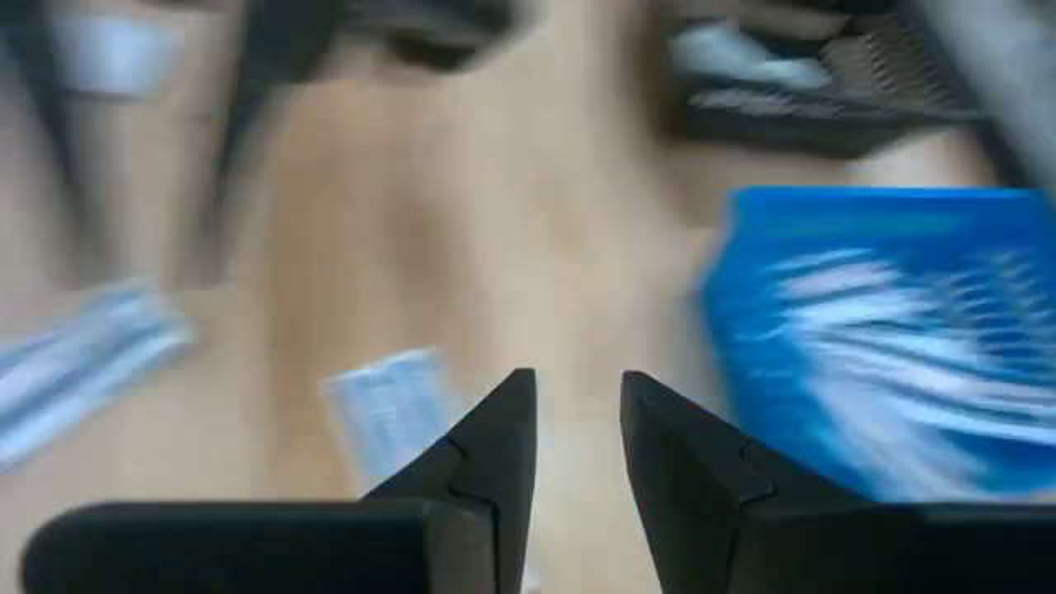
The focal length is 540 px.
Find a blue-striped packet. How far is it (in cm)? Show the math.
Pixel: (68, 370)
Opposite edges: (51, 330), (101, 406)
Apparent size = sqrt((101 - 51)**2 + (406 - 330)**2) = 91 px
Actual size ~ 2.9 cm
Distance from the camera = focal length * actual size / apparent size = 540 * 2.9 / 91 = 17.2 cm
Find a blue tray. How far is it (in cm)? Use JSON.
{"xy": [933, 254], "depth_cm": 25.4}
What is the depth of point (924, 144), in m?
0.326
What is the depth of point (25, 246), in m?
0.180
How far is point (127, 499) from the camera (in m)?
0.167
